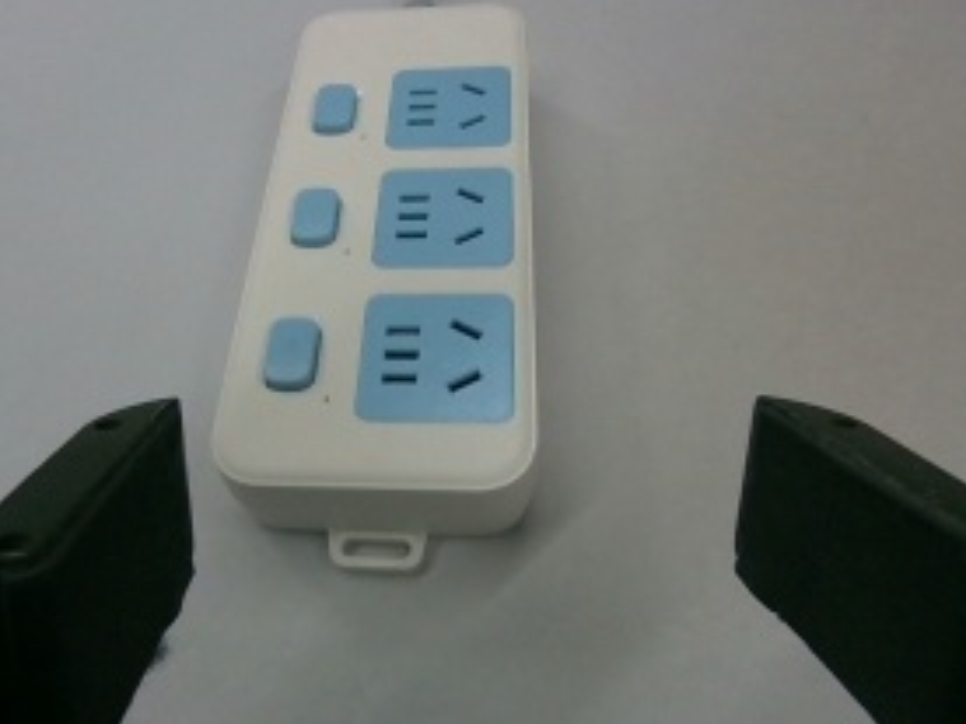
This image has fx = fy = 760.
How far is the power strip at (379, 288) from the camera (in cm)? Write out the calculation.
Real size: about 7.1 cm
Edge pixels: (246, 288), (530, 288)
Size in pixels = 530 - 246 = 284 px
Depth = focal length * real size / size in pixels = 760 * 7.1 / 284 = 19.0 cm
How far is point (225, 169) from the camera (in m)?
0.257
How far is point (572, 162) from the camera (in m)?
0.244
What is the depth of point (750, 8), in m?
0.278
